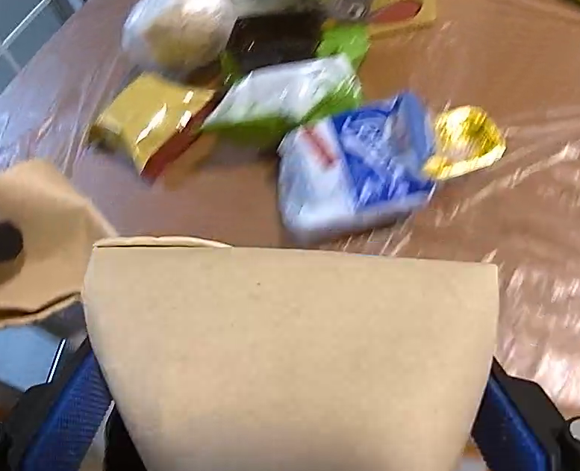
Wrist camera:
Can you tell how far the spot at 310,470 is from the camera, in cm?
Roughly 7.8 centimetres from the viewpoint.
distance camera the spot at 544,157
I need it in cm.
I'd say 21.1 centimetres.
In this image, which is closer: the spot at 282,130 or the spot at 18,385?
Looks like the spot at 282,130.
